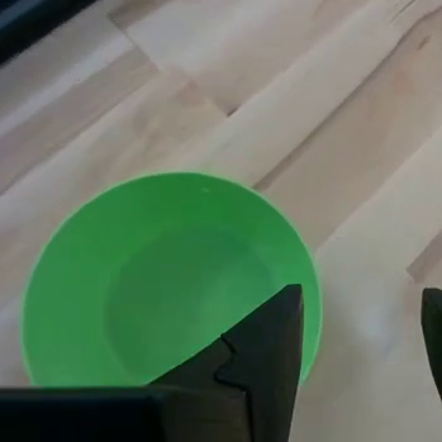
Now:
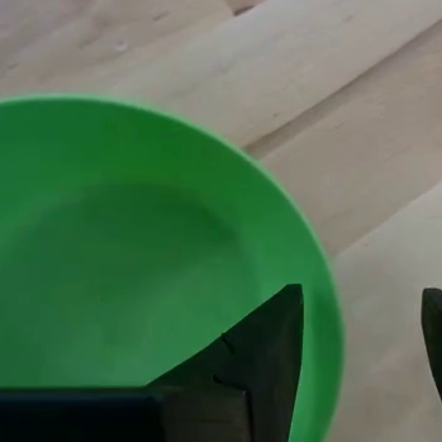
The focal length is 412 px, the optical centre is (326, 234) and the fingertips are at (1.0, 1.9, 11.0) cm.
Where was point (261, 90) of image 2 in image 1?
[253, 152]
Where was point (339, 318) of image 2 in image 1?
[319, 290]
